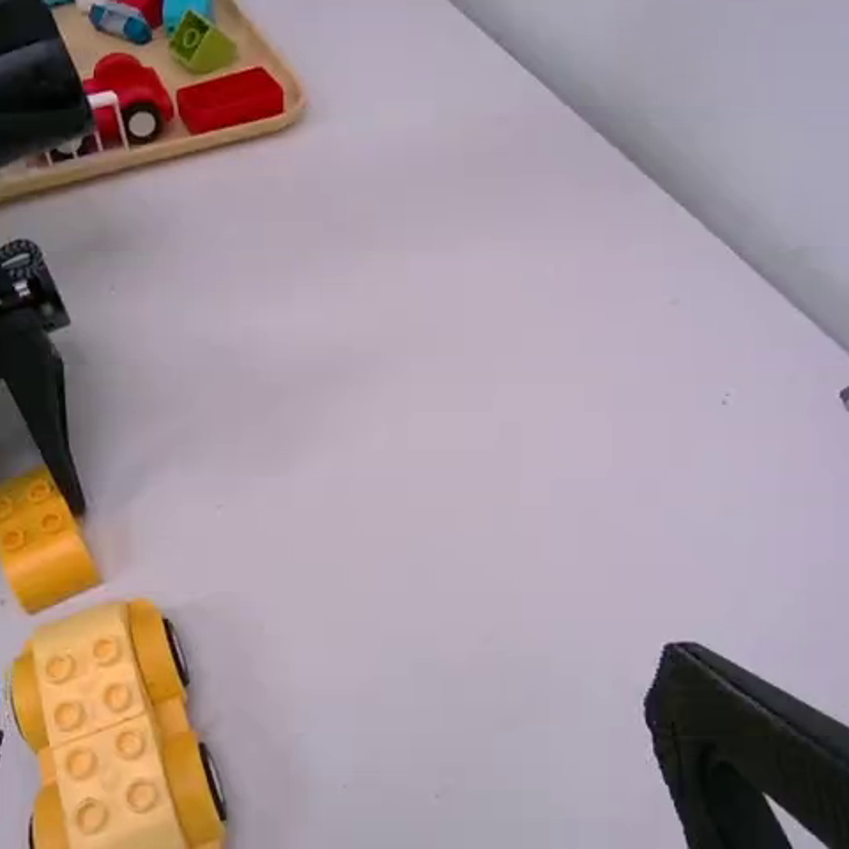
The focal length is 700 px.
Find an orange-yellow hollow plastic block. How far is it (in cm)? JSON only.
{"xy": [43, 552], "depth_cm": 27.8}
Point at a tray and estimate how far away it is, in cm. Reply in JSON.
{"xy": [15, 181], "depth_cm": 41.7}
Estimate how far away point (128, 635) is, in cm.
24.1
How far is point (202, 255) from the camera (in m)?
0.403
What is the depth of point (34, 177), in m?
0.420
